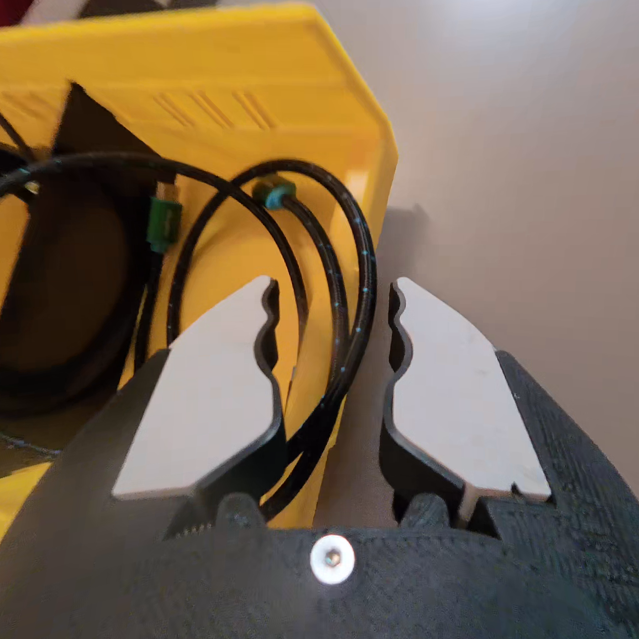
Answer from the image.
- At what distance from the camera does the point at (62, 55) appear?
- 16.0 cm.
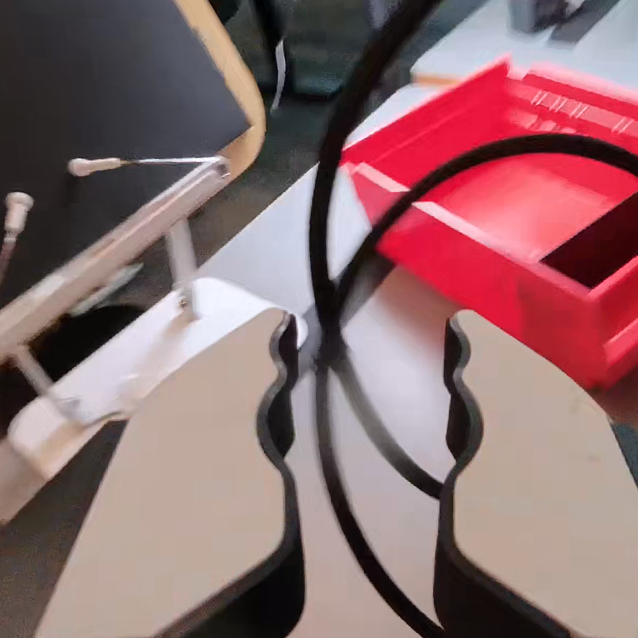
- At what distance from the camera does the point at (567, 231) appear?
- 52.6 cm.
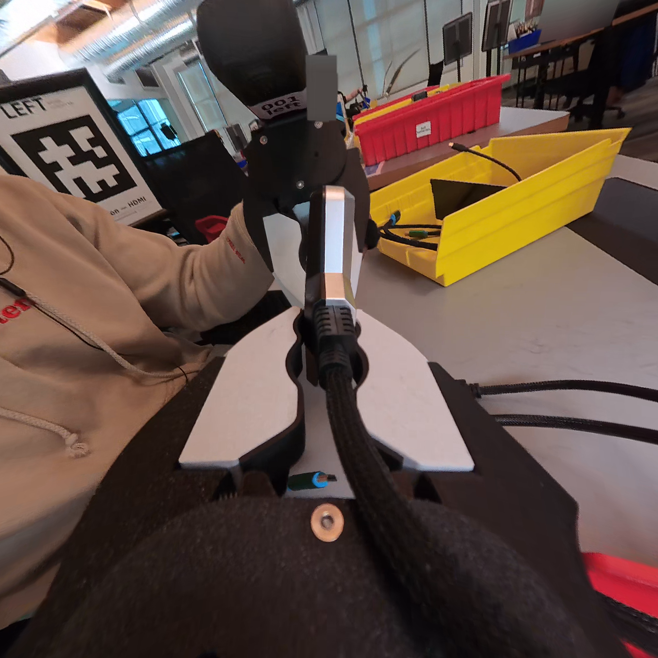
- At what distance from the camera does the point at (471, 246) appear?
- 35.5 cm.
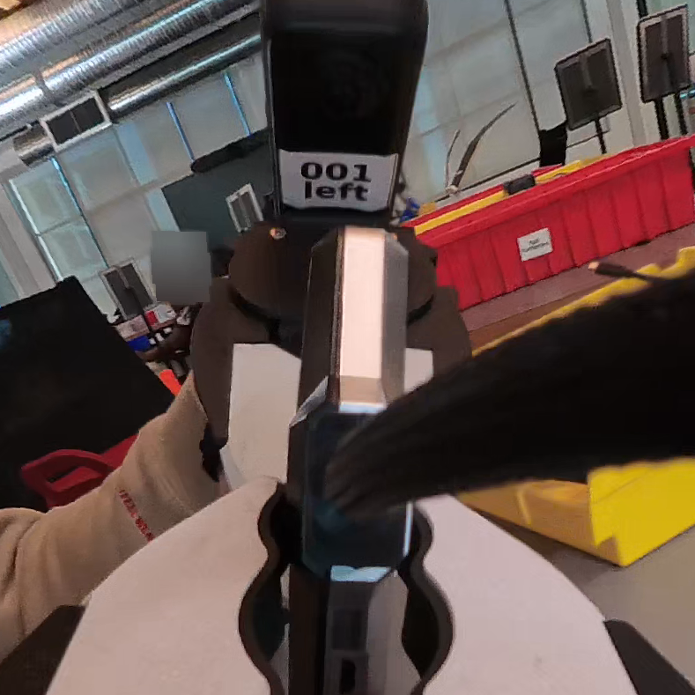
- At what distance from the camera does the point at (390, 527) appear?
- 10.0 cm.
